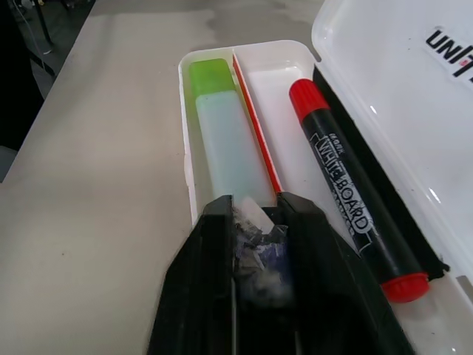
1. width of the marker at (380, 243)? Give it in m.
Around 0.016 m across.
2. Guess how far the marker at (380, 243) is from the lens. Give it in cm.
That's 10.8 cm.
